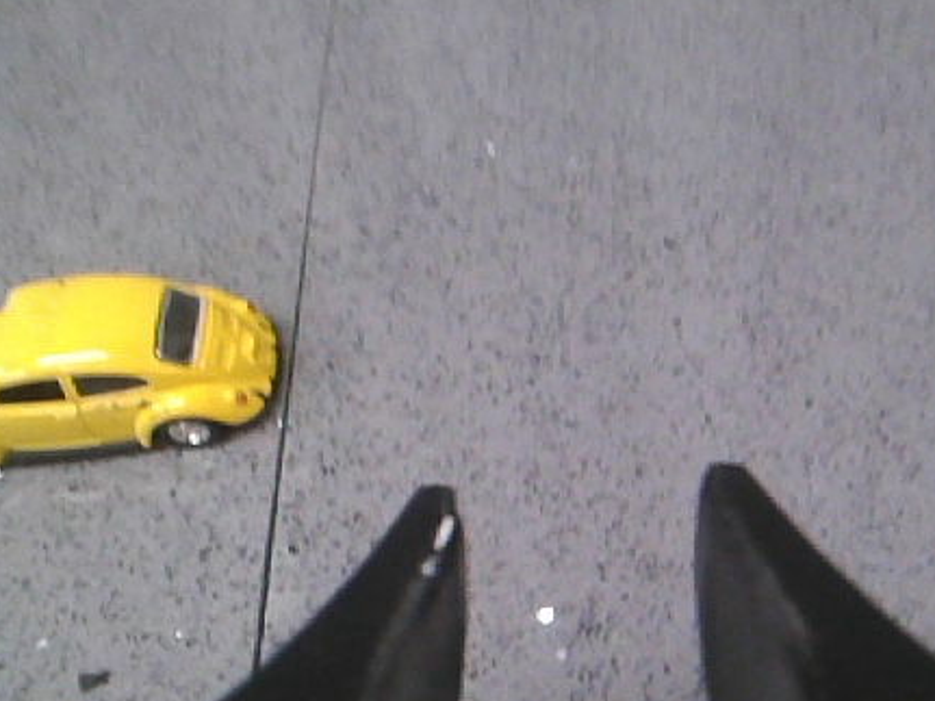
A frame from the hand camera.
- depth to the yellow beetle at 83,374: 291 mm
